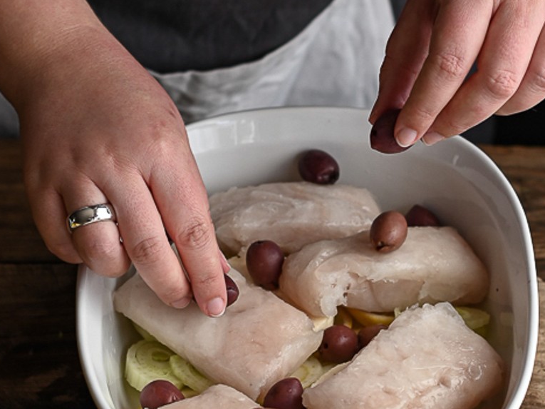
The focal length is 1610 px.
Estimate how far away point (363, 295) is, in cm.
91.7
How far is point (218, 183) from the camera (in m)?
0.991
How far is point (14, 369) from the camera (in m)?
0.956
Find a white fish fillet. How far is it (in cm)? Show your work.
Position in the image: (383, 273)
Edges: (278, 280), (484, 267)
Span in the image = sqrt((484 - 278)**2 + (280 - 267)**2) = 206 px
Real span ~ 11.7 cm
Depth = focal length * real span / span in the image = 1610 * 11.7 / 206 = 91.4 cm
